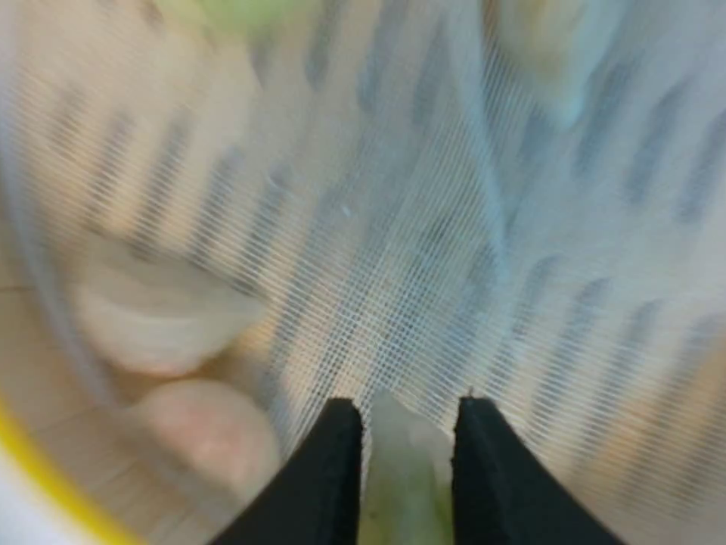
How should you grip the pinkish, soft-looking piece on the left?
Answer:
Gently, so it isn't squashed or torn.
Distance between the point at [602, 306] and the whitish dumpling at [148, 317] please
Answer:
It's about 10.6 cm.
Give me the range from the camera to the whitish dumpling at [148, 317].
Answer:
The camera is 16.5 cm from the whitish dumpling at [148, 317].
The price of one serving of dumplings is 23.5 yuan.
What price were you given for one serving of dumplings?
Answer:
23.5 yuan
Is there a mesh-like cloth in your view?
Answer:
Yes, there is.
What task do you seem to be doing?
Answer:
I seem to be handling dumpling-like pieces in a cloth-lined container.
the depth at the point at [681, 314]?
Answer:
That's 15.3 cm.
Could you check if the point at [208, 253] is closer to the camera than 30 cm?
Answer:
yes
